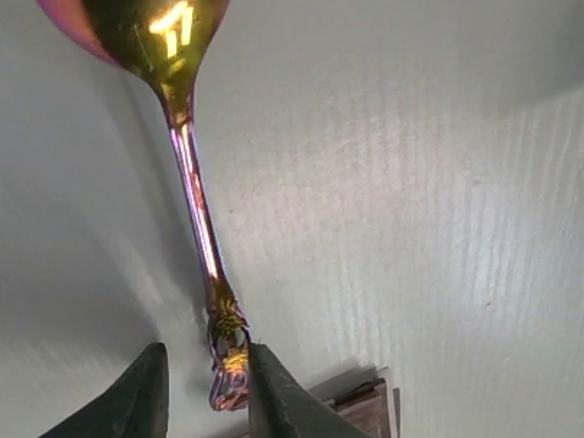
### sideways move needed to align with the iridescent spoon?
0.8 centimeters left.

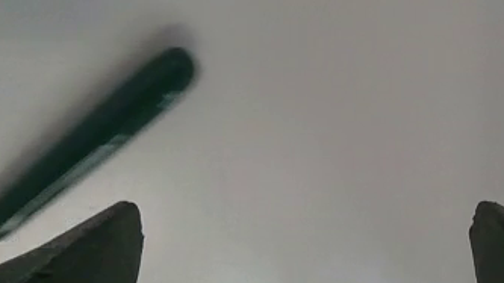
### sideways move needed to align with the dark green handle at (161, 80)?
4.3 centimeters left.

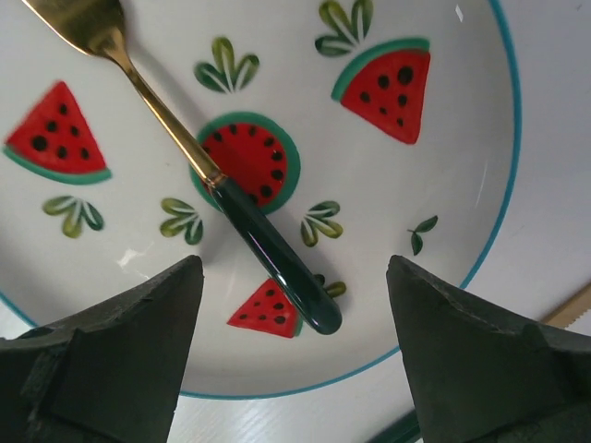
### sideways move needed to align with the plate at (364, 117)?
2.6 centimeters right.

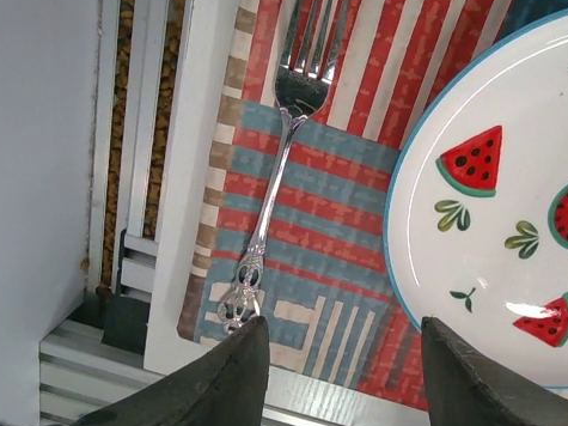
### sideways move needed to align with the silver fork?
2.0 centimeters left.

